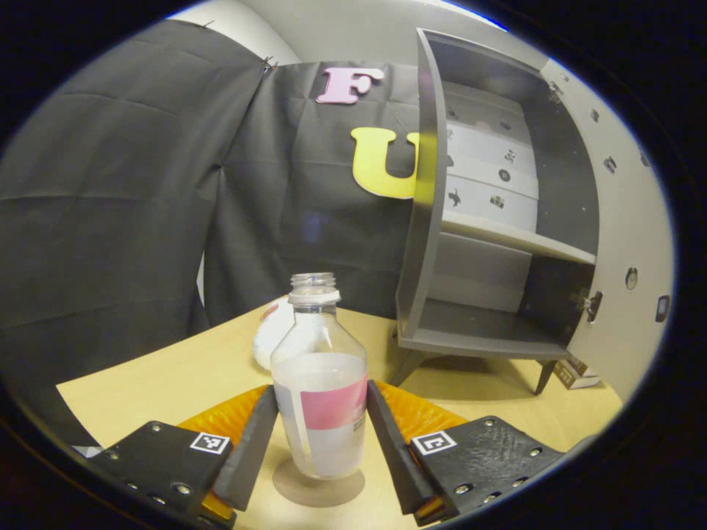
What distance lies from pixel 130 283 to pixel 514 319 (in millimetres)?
1171

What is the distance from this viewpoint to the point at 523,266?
1.801ft

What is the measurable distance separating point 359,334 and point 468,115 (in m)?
0.875

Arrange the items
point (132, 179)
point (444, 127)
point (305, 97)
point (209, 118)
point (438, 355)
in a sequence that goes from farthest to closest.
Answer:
1. point (305, 97)
2. point (209, 118)
3. point (132, 179)
4. point (438, 355)
5. point (444, 127)

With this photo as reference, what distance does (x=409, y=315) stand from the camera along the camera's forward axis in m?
0.334

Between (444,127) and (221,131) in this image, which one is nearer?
(444,127)

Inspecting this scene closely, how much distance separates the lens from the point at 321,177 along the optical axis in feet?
2.615

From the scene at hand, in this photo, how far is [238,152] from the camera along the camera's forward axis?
2.649ft

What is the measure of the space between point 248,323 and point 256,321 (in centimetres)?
3.0

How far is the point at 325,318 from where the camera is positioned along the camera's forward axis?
0.128m

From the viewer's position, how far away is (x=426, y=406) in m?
0.104

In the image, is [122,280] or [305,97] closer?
[122,280]

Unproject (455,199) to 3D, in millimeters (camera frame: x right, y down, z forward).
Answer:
(293, -208, 598)

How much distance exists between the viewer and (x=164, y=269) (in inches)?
25.50

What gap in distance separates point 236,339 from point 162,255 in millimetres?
499

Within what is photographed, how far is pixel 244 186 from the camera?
822 millimetres

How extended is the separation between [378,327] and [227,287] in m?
0.654

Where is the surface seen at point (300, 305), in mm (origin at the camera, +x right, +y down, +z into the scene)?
(-29, 25, 125)

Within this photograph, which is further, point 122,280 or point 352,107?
point 352,107

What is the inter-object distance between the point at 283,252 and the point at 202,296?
47.4 cm

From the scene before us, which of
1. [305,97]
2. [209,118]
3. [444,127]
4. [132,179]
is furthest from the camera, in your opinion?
[305,97]

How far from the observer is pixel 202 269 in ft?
2.865

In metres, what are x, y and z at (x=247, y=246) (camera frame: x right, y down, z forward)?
(-0.416, -0.086, 0.862)
